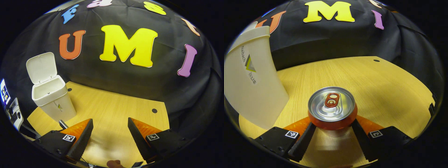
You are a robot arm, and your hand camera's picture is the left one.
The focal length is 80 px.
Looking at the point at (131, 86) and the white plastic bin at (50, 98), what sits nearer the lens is the white plastic bin at (50, 98).
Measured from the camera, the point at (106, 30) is 39.5cm away.
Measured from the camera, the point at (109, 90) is 74.4cm away.
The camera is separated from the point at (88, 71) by 63.9cm.
